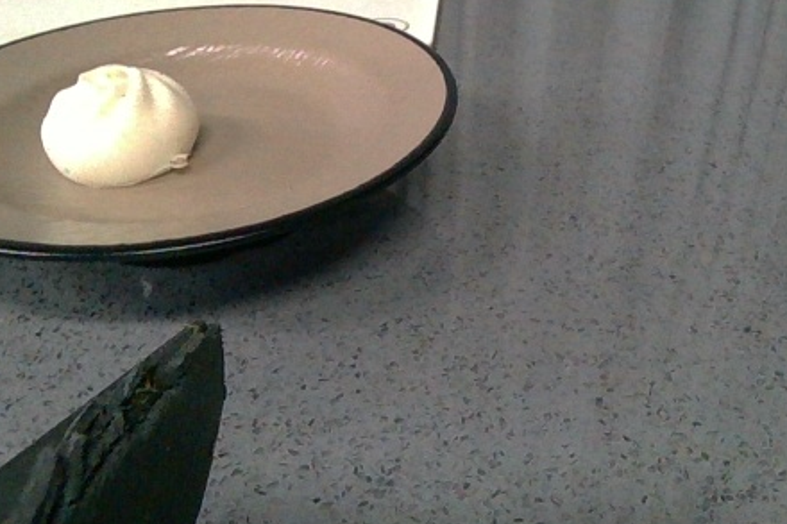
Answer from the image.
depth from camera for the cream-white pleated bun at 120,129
10.3 inches.
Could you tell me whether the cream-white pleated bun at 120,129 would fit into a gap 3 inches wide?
Yep.
